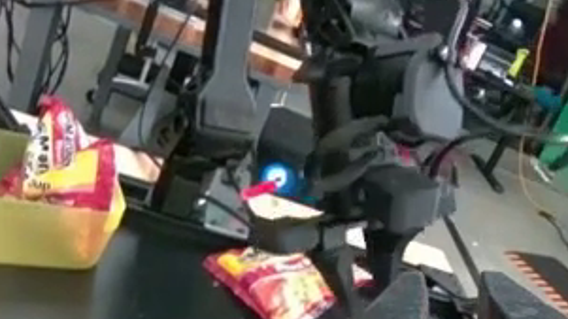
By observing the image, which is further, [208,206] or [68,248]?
[208,206]

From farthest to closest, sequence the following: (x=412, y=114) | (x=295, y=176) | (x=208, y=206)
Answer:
(x=295, y=176) > (x=208, y=206) > (x=412, y=114)

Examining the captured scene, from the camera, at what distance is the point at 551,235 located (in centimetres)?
408.8

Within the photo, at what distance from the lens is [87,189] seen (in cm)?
57.1

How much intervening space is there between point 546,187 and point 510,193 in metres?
0.721

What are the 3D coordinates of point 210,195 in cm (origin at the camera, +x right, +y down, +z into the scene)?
(-8.0, 4.2, 73.4)

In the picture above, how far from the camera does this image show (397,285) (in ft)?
0.309

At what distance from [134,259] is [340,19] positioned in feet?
1.048

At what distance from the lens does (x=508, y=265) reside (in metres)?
3.303

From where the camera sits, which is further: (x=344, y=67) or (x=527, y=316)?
(x=344, y=67)

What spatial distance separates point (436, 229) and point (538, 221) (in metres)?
1.291

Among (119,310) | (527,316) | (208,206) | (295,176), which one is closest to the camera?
(527,316)

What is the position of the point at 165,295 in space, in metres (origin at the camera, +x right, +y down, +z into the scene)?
(-0.108, 0.127, 0.601)

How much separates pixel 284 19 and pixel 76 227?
1.461 m

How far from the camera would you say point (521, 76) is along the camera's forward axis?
15.786 ft

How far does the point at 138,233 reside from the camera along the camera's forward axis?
683mm

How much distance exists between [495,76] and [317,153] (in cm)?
468.6

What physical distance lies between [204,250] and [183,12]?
1194mm

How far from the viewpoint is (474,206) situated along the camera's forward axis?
4024 millimetres

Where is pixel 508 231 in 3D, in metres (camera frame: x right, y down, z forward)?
(1.452, 0.461, 3.828)

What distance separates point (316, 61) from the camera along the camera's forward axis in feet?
1.649

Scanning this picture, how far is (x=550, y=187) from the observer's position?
522.1 cm

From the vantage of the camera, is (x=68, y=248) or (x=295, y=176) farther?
(x=295, y=176)
